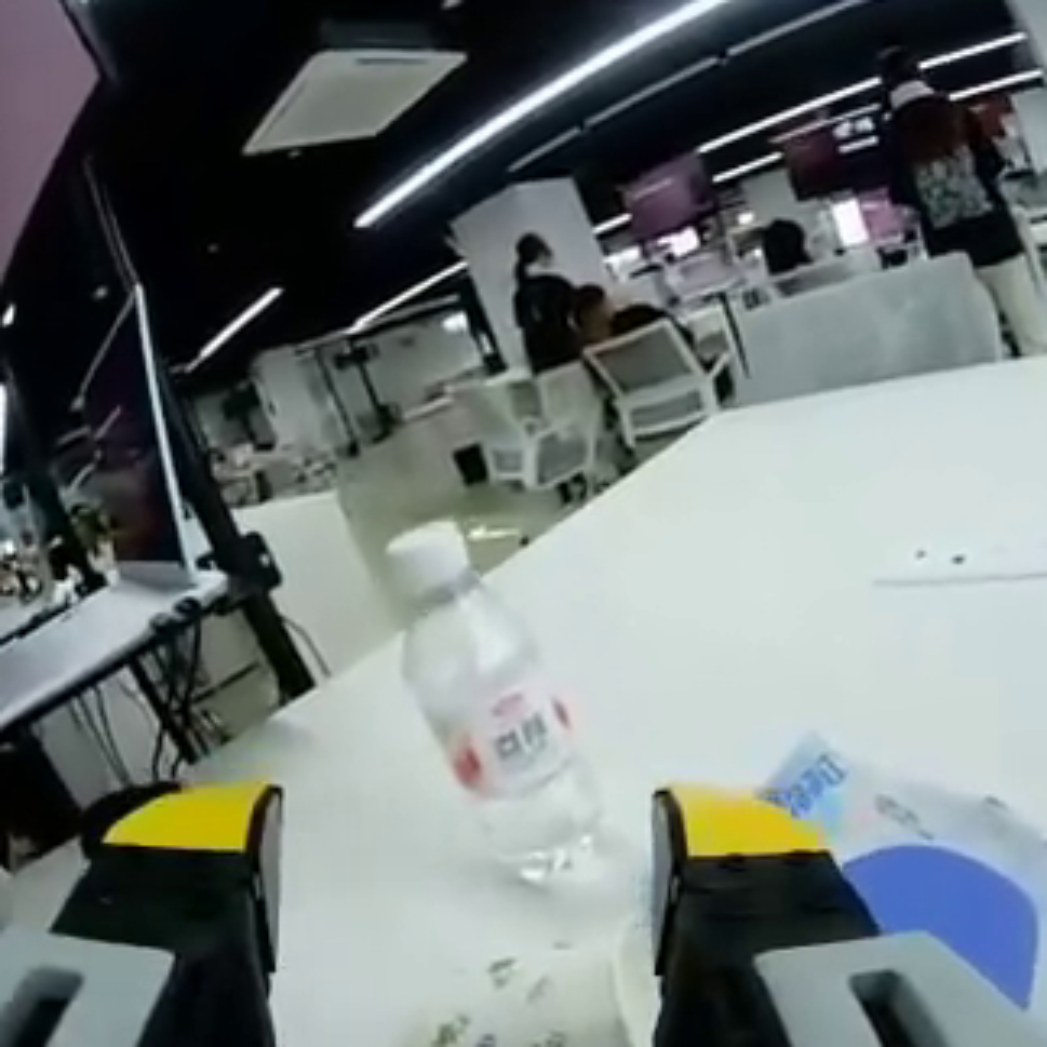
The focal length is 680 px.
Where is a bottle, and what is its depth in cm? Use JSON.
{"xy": [487, 701], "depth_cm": 26.5}
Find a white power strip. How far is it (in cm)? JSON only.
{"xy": [964, 562], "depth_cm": 37.6}
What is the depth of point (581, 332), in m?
3.037
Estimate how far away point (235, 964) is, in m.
0.061
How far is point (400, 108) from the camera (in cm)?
334.2
